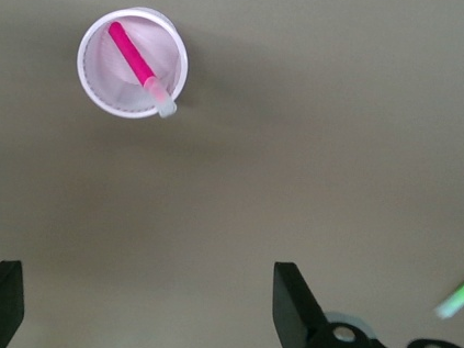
how about the pink marker, up or down from the tool axis in the gripper cam?
Answer: Up.
